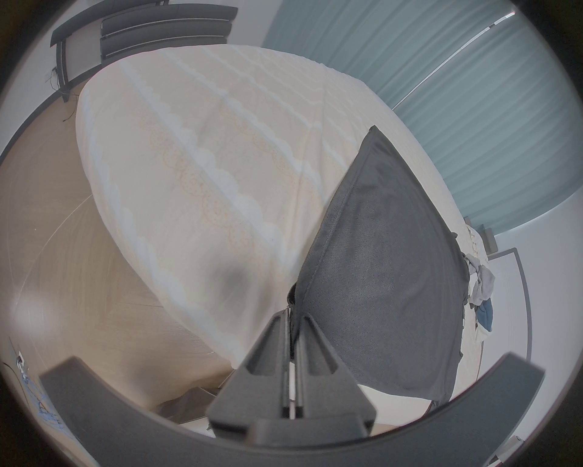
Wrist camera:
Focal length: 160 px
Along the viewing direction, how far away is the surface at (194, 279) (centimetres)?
8.5 cm
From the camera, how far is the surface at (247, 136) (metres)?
0.135 m
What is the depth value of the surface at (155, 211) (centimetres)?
8.4 cm
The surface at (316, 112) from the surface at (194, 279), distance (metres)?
0.276 m
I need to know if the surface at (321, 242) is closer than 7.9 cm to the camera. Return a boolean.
False
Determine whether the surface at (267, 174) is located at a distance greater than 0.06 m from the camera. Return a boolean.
True
